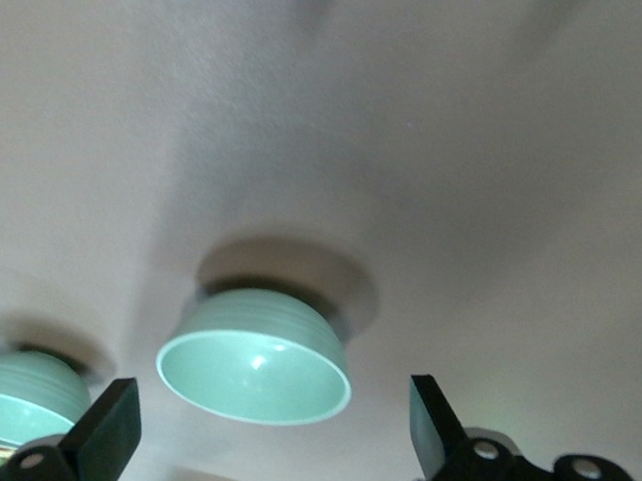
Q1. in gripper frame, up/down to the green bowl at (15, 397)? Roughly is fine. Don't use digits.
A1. five inches down

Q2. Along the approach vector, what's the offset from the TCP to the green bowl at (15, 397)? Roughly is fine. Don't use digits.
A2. eight inches

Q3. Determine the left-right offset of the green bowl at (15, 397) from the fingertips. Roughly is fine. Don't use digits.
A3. nine inches left

